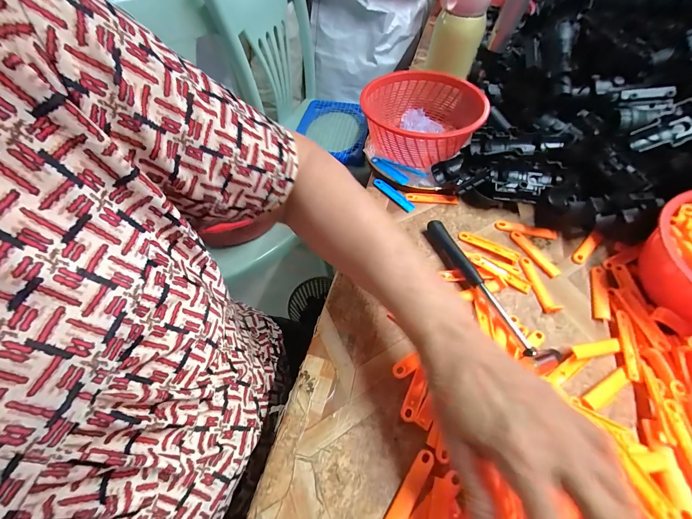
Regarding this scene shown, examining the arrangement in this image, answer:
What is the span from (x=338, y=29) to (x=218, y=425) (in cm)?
113.6

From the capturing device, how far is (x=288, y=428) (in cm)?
26.9

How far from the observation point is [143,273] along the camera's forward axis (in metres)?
0.192

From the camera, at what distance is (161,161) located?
18.9cm

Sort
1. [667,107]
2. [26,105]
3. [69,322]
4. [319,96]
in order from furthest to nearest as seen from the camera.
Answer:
[319,96] > [667,107] > [69,322] > [26,105]

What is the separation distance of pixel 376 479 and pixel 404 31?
1.117m

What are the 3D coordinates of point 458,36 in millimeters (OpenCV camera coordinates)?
(190, -377, 507)

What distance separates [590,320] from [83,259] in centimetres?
46.1

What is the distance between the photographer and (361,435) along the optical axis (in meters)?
0.269

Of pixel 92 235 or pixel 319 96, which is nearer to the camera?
pixel 92 235

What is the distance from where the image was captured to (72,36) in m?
0.142

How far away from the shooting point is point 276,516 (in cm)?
23.5

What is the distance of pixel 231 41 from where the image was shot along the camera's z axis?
678 millimetres

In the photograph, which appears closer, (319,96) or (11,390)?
(11,390)

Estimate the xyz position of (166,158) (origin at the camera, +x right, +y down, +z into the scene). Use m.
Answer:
(-0.114, -0.064, 0.190)

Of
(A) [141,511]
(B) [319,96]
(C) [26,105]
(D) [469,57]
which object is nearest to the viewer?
(C) [26,105]

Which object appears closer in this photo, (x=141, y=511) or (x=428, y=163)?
(x=141, y=511)

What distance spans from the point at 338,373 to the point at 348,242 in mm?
132

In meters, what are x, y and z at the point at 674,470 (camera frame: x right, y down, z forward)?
(0.271, 0.174, 0.247)

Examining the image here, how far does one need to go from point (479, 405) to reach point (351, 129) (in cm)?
107.2

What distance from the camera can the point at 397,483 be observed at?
24.9 centimetres

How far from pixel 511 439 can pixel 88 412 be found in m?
0.239

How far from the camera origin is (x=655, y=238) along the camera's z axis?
337mm
